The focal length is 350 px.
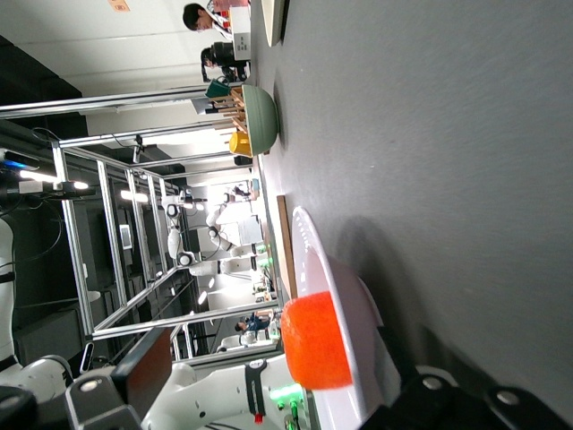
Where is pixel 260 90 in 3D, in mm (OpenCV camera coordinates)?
(-53, -227, 623)

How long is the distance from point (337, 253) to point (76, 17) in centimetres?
454.3

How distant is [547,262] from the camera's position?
0.083 metres

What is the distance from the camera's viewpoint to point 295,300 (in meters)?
0.238

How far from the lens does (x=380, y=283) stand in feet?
0.667

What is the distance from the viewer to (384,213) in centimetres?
18.4

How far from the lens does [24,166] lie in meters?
0.789

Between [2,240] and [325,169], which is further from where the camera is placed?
[2,240]

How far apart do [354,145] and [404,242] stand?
0.080m

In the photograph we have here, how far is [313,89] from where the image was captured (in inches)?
12.19

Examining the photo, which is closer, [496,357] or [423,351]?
[496,357]

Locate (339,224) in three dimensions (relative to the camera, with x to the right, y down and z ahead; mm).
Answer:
(41, 7, 285)

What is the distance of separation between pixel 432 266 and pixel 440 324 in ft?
0.078

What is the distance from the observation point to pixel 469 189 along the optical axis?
10.9 cm

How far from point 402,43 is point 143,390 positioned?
0.166 m

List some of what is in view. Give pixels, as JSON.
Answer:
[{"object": "plate", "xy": [313, 243]}]

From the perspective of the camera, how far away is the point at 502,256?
0.323 ft
